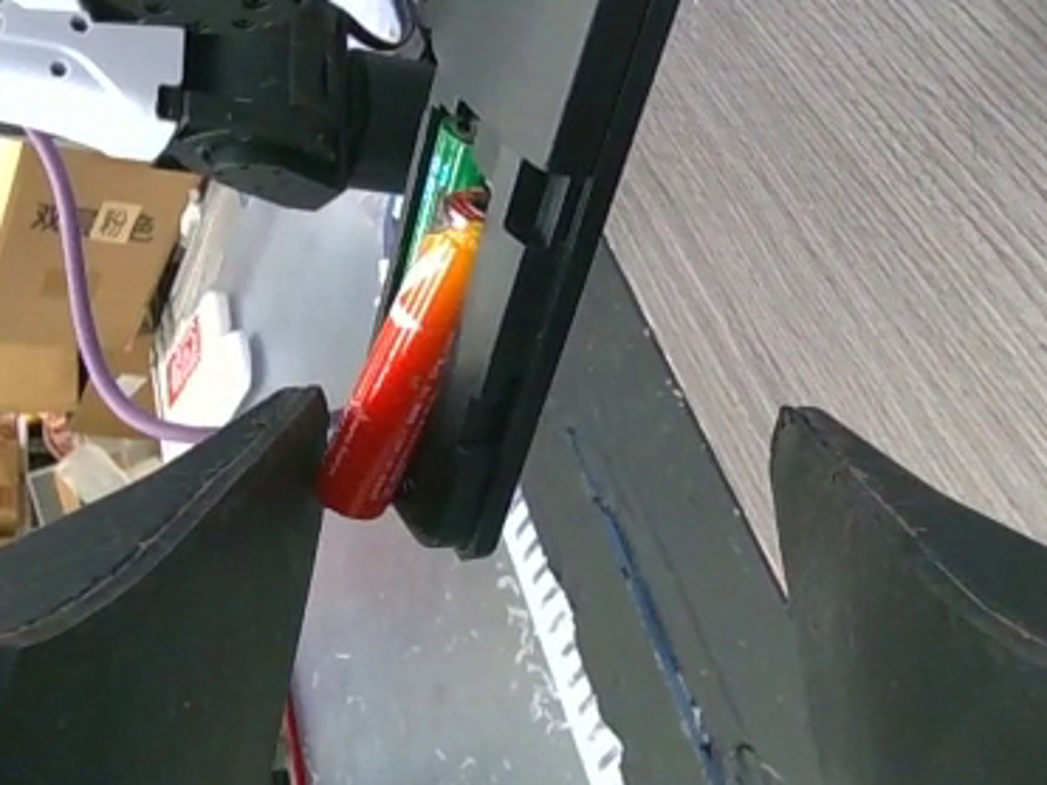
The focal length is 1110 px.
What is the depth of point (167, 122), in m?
0.403
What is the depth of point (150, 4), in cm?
29.4
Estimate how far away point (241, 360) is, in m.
0.766
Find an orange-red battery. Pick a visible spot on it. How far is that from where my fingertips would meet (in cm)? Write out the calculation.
Where the fingertips would meet: at (547, 415), depth ≈ 14.9 cm
Orange-red battery: at (385, 416), depth ≈ 13.0 cm
Forward = object depth - fingertip depth = 13.0 - 14.9 = -1.9 cm
Right of the fingertips ≈ -1.9 cm
Down from the fingertips ≈ -0.2 cm
Straight-line distance = √(forward² + right² + down²) = √((-1.9)² + (-1.9)² + (-0.2)²) = 2.7 cm
